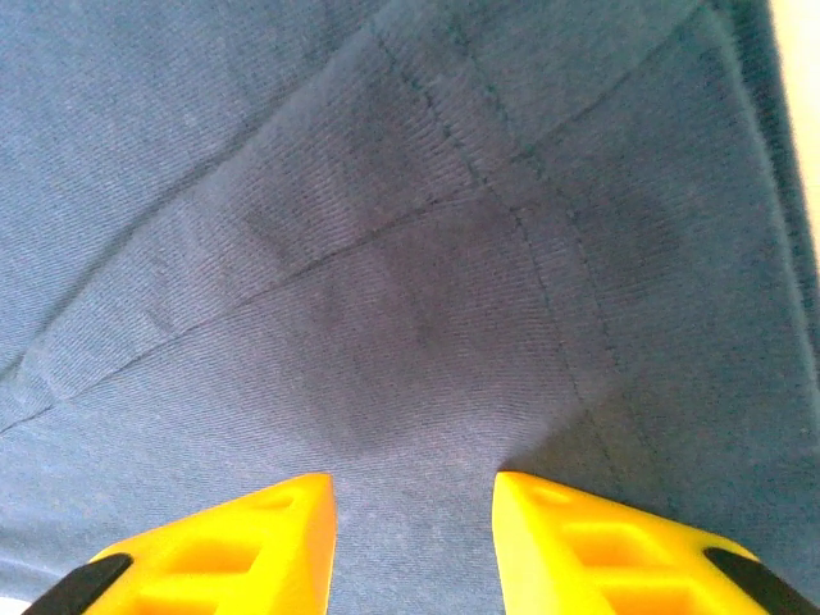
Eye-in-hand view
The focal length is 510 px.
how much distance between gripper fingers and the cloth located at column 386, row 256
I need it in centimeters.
4.5
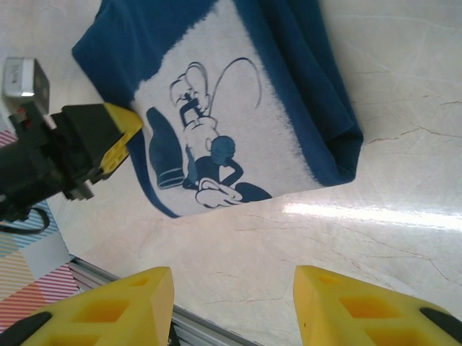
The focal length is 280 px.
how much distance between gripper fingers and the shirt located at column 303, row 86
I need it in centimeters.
13.1
